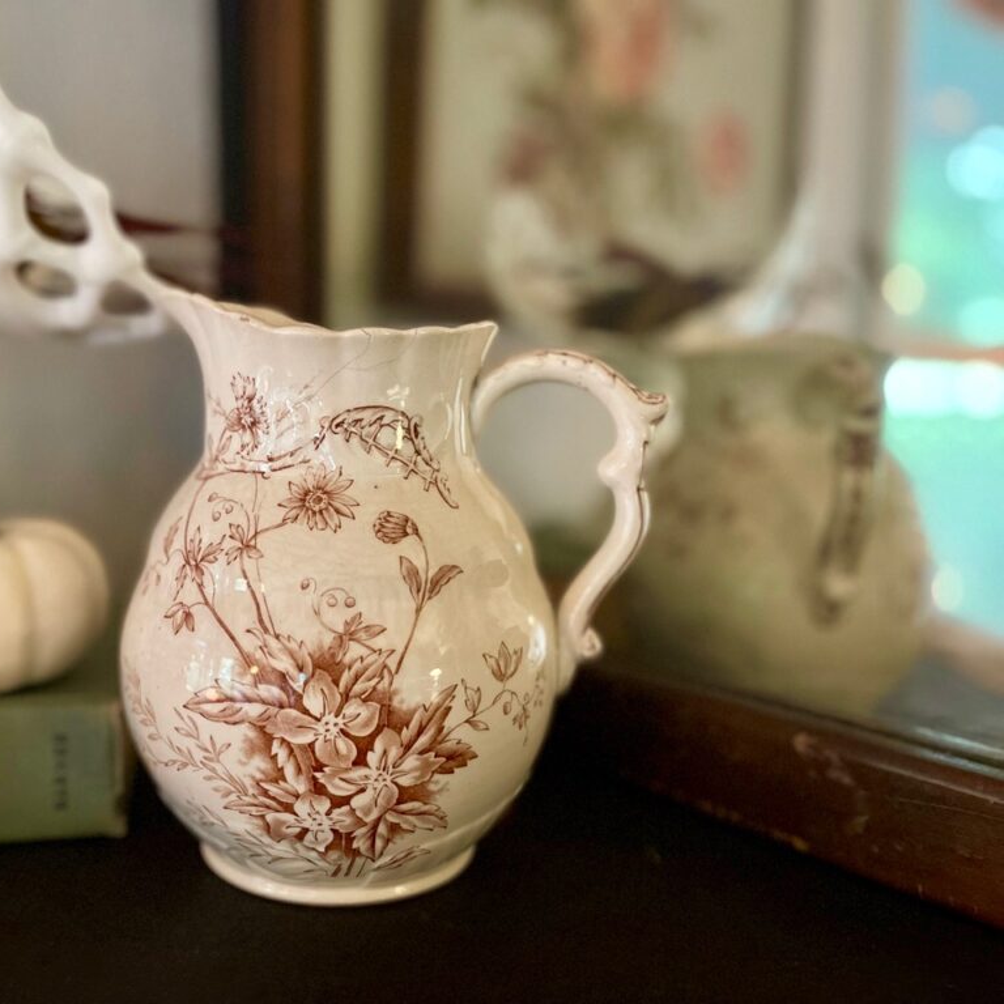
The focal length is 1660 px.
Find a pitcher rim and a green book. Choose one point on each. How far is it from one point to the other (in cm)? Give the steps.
Pitcher rim: at (313, 328), depth ≈ 48.1 cm
Green book: at (5, 762), depth ≈ 52.8 cm
Offset across the image ≈ 16.5 cm
Depth offset = 52.8 - 48.1 = 4.7 cm
Straight-line distance = sqrt(offset across the image^2 + depth offset^2) = sqrt(16.5^2 + 4.7^2) = 17.2 cm
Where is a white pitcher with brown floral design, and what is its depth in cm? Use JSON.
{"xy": [357, 605], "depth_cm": 46.7}
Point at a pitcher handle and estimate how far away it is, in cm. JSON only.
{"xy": [611, 472], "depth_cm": 50.0}
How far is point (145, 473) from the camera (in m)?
0.71
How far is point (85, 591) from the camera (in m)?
0.56
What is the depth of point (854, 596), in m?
0.62
